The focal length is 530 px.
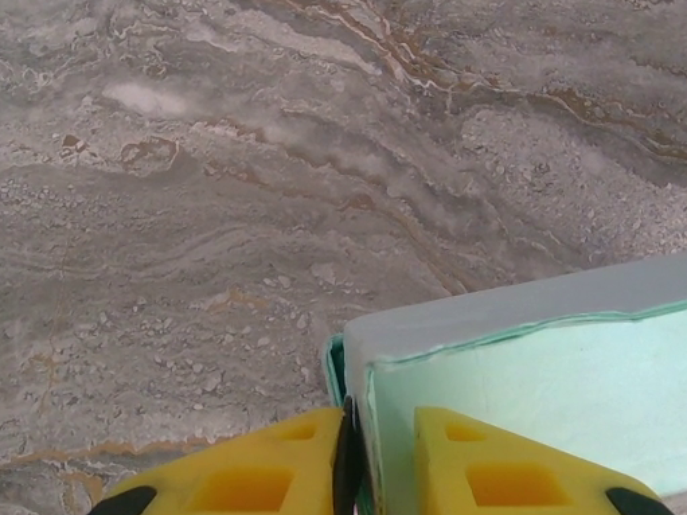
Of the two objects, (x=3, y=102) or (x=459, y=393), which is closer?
(x=459, y=393)

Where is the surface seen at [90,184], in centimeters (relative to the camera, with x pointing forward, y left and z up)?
(20.7, 9.7, 2.8)

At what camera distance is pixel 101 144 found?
0.21 m

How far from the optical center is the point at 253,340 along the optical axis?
0.649 ft

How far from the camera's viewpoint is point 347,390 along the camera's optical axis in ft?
0.32

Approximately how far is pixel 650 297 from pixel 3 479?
195mm

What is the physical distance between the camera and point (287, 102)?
0.748 feet

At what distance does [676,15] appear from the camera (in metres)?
0.27

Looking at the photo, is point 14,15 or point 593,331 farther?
point 14,15

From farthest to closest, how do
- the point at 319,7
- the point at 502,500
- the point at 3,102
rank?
the point at 319,7
the point at 3,102
the point at 502,500

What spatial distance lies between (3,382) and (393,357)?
15.8 centimetres

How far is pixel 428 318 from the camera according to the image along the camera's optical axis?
9.8cm

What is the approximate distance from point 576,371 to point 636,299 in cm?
2.0

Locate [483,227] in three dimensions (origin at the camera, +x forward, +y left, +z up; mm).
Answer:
(223, -60, 13)

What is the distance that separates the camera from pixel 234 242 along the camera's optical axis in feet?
0.68

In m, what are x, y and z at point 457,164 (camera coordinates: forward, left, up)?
(0.230, -0.051, 0.041)

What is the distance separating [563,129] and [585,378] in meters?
0.18

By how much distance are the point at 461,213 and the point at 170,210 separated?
0.390ft

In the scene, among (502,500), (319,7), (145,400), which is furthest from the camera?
(319,7)

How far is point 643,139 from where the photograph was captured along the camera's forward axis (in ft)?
0.81

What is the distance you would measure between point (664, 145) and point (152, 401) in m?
0.25

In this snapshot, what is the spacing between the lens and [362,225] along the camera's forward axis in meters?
0.22

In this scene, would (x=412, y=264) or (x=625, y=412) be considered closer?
(x=625, y=412)
